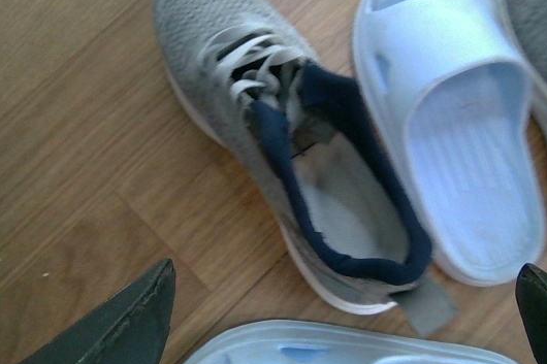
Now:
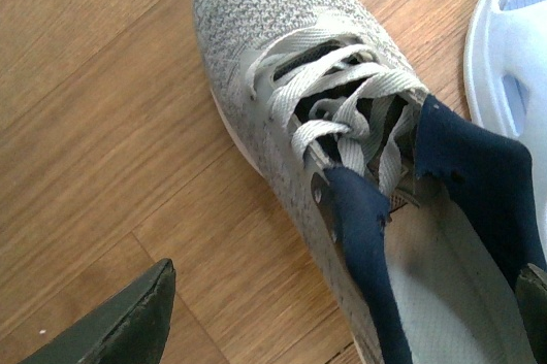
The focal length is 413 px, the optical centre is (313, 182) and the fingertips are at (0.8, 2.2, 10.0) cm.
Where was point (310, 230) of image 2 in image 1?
[246, 152]
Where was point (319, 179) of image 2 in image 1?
[247, 112]
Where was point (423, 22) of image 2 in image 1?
[324, 22]
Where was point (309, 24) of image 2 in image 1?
[238, 23]
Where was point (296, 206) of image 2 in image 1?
[236, 140]
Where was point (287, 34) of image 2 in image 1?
[223, 30]
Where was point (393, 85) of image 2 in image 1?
[290, 55]
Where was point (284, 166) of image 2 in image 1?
[226, 114]
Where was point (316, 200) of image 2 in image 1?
[247, 125]
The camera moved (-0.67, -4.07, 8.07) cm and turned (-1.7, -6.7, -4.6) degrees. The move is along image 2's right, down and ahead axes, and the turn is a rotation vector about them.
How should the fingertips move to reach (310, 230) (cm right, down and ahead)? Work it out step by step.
Same point in image 1: (246, 152)
Lens distortion: small
With the camera's turn undone = (246, 152) rotated by (1.7, 6.7, 4.6) degrees = (298, 137)
Disparity in y = 137 − 230 = -93 px
Pixels from centre = 137 − 182 = -45 px
Depth = (focal length × move down − pixels from centre × move ahead) ÷ disparity = (413 × (-4.07) − (-45) × 8.07) ÷ (-93) = (-1680.91 − (-363.15)) ÷ (-93) = -1317.76 ÷ (-93) = 14.2 cm
Right of the camera = (x − centre x) × depth ÷ focal length = (310 − 313) × 14.2 ÷ 413 = -0.1 cm
Down from the camera = (y − centre y) × depth ÷ focal length = (230 − 182) × 14.2 ÷ 413 = 1.7 cm
Offset = (right, down, depth) − fingertips = (-0.1, 1.7, 14.2) − (0.8, 2.2, 10.0) = (-0.9, -0.5, 4.2) cm
Between the fingers? no
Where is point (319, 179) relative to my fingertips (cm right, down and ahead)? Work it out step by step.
Same point in image 1: (247, 112)
Lens distortion: small
With the camera's turn undone = (247, 112) rotated by (1.7, 6.7, 4.6) degrees = (302, 97)
Disparity in y = 97 − 179 = -82 px
Pixels from centre = 97 − 182 = -85 px
Depth = (focal length × move down − pixels from centre × move ahead) ÷ disparity = (413 × (-4.07) − (-85) × 8.07) ÷ (-82) = (-1680.91 − (-685.95)) ÷ (-82) = -994.96 ÷ (-82) = 12.1 cm
Right of the camera = (x − centre x) × depth ÷ focal length = (319 − 313) × 12.1 ÷ 413 = 0.2 cm
Down from the camera = (y − centre y) × depth ÷ focal length = (179 − 182) × 12.1 ÷ 413 = -0.1 cm
Offset = (right, down, depth) − fingertips = (0.2, -0.1, 12.1) − (0.8, 2.2, 10.0) = (-0.6, -2.3, 2.1) cm
Between the fingers? no
